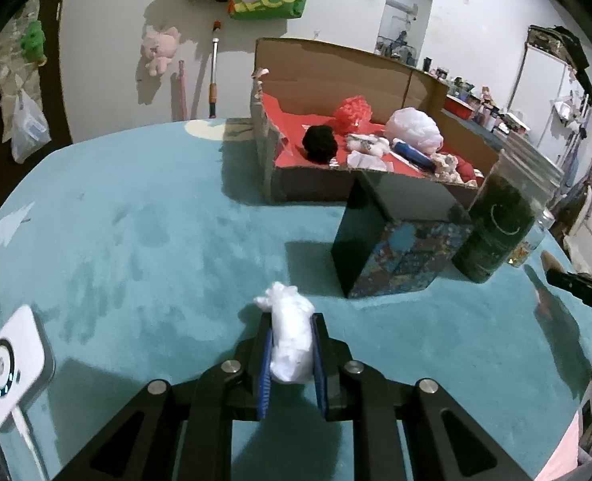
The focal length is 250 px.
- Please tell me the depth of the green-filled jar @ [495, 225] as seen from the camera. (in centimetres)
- 14.2 centimeters
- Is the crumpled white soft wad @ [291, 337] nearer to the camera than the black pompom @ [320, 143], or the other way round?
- the crumpled white soft wad
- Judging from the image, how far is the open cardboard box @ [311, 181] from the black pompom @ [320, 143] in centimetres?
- 8.3 centimeters
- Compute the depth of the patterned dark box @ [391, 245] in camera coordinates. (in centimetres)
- 11.5 centimeters
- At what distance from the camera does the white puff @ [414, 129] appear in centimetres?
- 31.6 centimeters
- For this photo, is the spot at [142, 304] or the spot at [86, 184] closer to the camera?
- the spot at [142, 304]
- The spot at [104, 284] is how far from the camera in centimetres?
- 12.5 centimeters
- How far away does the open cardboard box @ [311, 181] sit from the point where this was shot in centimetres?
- 18.8 centimeters
